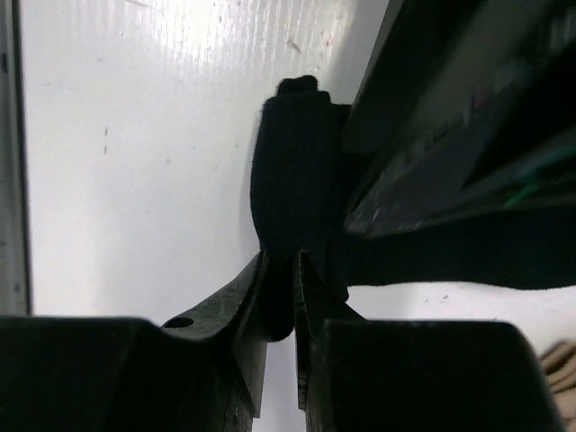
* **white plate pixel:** not in this picture
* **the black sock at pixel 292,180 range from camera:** 14.5 centimeters
